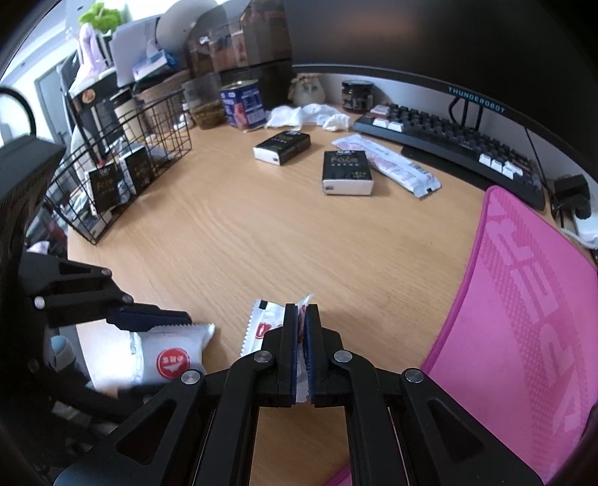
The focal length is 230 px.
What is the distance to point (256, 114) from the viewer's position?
34.9 cm

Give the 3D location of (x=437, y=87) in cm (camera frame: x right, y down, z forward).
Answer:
(16.3, -19.3, 18.3)

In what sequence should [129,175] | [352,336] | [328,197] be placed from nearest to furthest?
[352,336] → [328,197] → [129,175]

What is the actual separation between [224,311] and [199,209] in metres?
0.132

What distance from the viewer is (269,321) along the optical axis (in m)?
0.146

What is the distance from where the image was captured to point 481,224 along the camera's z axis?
0.172 m

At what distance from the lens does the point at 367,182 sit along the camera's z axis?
202mm

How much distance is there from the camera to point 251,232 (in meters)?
0.201

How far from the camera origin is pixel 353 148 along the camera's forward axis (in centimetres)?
26.4

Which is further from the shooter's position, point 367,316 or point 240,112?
point 240,112

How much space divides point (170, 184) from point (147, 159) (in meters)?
0.064

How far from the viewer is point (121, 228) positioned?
0.240 meters

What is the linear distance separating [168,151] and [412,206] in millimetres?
443

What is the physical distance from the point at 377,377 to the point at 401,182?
200mm

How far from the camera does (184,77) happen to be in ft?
1.374

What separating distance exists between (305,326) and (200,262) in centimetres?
12.3

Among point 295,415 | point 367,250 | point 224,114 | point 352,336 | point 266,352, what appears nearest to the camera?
point 266,352

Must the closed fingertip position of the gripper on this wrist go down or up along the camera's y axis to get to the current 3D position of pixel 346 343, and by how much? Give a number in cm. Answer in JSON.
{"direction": "down", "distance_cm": 2.0}

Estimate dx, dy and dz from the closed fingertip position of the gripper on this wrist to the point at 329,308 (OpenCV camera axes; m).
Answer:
(0.019, 0.001, 0.019)

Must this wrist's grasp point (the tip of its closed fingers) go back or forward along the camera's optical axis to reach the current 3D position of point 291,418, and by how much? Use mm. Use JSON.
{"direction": "back", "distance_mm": 24}

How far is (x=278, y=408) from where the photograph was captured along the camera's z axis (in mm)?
110

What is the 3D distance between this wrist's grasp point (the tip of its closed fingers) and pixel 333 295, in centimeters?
3.4

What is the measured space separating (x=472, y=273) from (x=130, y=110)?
2.586 feet

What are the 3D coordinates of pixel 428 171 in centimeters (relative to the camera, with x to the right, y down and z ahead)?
(14.5, -8.9, 21.7)

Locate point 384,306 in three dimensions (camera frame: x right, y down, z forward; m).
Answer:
(0.058, 0.037, 0.143)

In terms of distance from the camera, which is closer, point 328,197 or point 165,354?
point 165,354

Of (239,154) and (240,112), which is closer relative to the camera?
(239,154)
